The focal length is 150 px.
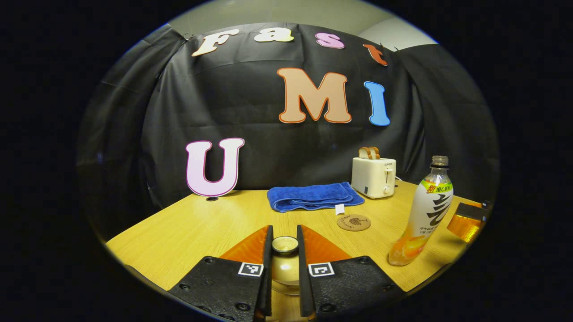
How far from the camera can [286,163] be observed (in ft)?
2.133

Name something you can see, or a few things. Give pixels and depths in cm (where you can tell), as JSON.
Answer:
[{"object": "lid", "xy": [285, 244]}, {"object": "coaster", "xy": [354, 222], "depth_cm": 30.4}, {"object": "blue towel", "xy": [313, 196], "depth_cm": 48.6}]

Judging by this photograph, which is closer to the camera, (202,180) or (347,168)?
(202,180)

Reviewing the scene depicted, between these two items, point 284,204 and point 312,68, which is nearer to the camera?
point 284,204

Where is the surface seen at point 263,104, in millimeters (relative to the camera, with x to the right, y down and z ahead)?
(-103, -302, 597)

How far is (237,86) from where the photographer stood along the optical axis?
1.884ft

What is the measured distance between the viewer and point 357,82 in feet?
1.989

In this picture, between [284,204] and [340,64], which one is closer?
[284,204]

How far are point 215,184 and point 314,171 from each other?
45.5cm

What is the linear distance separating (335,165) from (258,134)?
0.397 metres

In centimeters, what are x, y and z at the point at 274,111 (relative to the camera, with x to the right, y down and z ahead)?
(-5.5, -26.4, 60.5)

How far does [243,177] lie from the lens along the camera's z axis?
644 mm

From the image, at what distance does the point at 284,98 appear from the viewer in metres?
0.597

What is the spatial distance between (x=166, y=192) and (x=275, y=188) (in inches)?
25.10

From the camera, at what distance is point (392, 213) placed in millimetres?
321

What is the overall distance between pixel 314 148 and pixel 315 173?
0.443 feet

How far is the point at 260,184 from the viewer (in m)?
0.657

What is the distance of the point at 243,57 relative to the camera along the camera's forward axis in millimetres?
546
